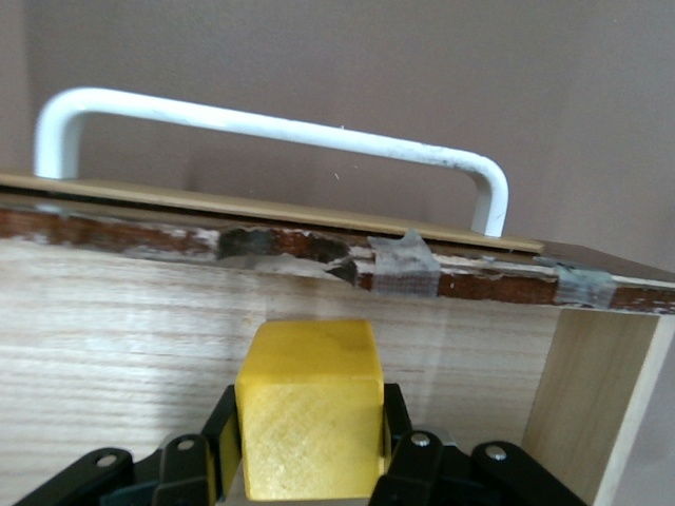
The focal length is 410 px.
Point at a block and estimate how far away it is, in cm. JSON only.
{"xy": [308, 421], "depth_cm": 13.1}
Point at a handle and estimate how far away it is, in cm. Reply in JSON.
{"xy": [274, 131], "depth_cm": 13.7}
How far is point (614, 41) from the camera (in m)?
0.282
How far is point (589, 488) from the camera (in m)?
0.187
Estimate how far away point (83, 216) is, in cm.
10.1
